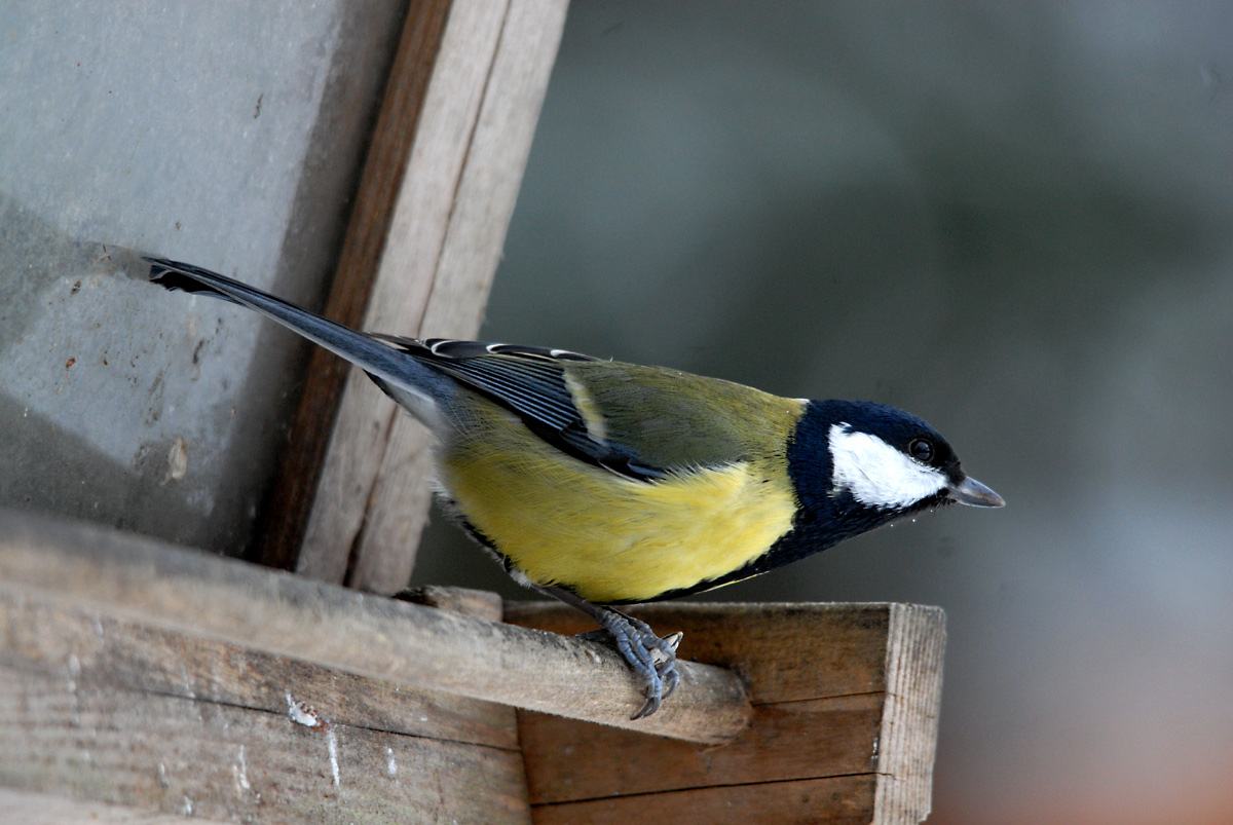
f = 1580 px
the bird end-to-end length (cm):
13.8
